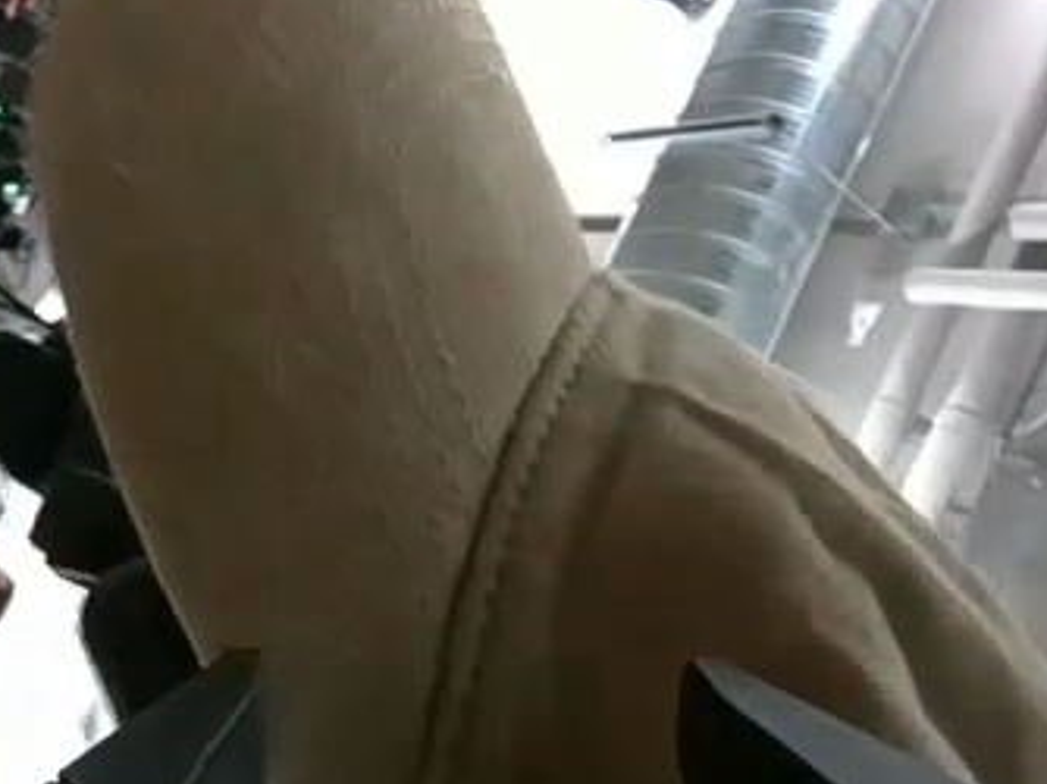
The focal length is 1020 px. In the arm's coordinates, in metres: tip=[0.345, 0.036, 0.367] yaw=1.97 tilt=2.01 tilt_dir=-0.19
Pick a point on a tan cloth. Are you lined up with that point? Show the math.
Tan cloth: at (443, 500)
Where the gripper would land, going straight down: (510, 712)
Error right in the image ≈ -0.001 m
Error up in the image ≈ -0.025 m, ignoring height (the point only appears above the landing spot because of the viewpoint)
Image right, in the arm's axes = (cos(yaw), sin(yaw)) = (cos(1.97), sin(1.97)) = (-0.389, 0.921)
Image up, in the arm's axes = (-sin(yaw), cos(yaw)) = (-0.921, -0.389)
Move = error right × image right + error up × image up = -0.001 × (-0.389, 0.921) + (-0.025) × (-0.921, -0.389) = (0.023, 0.009) m
Target = tip + move = (0.345, 0.036) + (0.023, 0.009) = (0.368, 0.045) m
Distance to move = √(0.023² + 0.009²) = 0.025 m
Lined up (within 0.02 m)? 0.025 ≥ 0.02, so no
